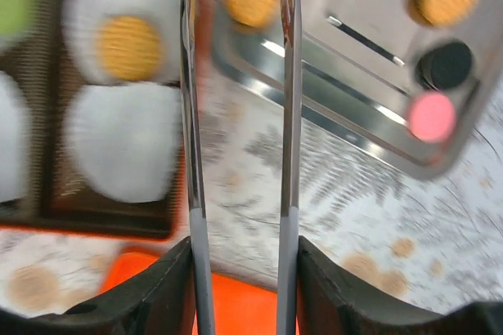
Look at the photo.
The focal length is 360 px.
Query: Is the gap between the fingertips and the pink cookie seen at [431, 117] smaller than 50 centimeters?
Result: Yes.
